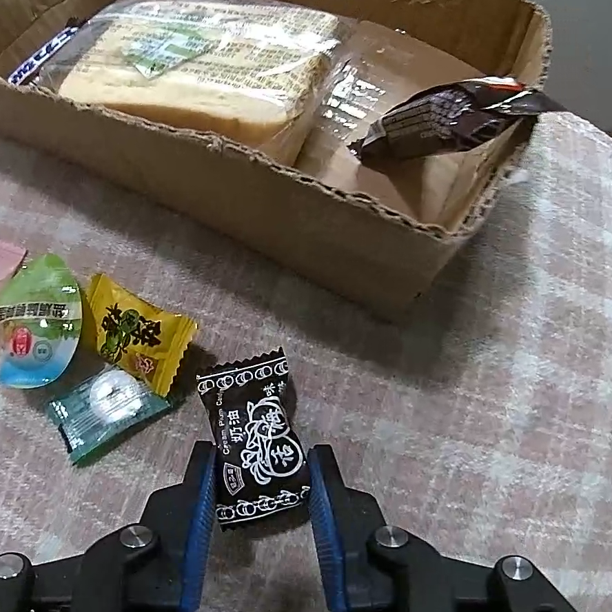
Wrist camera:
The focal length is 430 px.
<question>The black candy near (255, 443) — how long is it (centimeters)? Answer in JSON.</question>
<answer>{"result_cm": 4.7}</answer>
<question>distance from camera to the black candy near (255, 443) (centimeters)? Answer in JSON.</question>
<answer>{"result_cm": 11.5}</answer>
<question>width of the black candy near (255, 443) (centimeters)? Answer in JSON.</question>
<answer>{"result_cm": 2.2}</answer>
